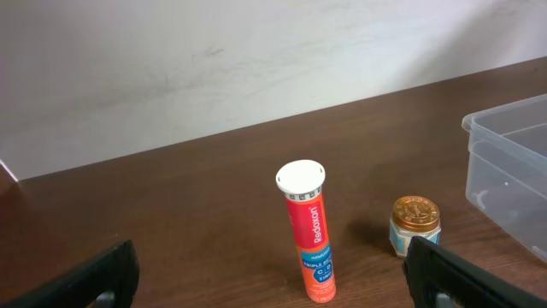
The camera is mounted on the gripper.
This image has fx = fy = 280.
Is the small gold-lidded jar at column 414, row 221 found on the right side of the jaws from the camera's view? Write 1 for yes and 0 for no.
1
How far is the container at column 506, row 189 laterally from where the fingertips are?
21.4cm right
left or right to line up w/ the white cap at column 301, row 175?
Right
